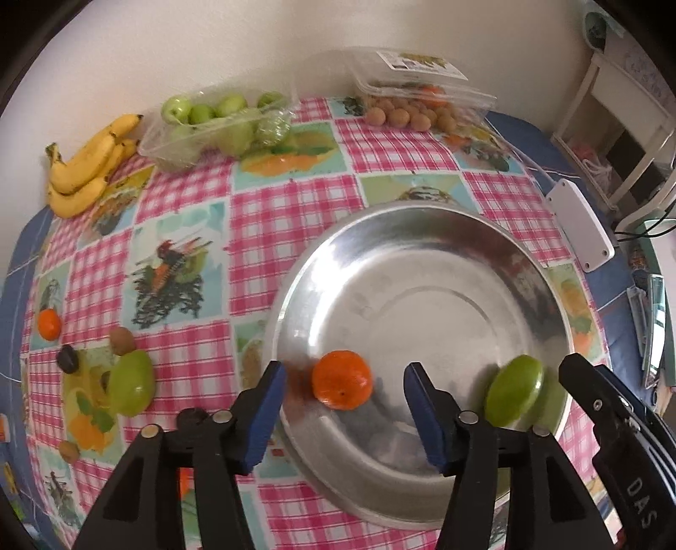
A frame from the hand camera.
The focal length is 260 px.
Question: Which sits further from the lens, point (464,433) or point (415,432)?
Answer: Point (415,432).

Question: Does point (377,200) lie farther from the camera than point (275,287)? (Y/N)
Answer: Y.

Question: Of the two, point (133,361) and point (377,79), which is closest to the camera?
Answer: Point (133,361).

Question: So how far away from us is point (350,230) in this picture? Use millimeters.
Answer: About 181 mm.

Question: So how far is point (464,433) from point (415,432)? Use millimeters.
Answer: About 109 mm.

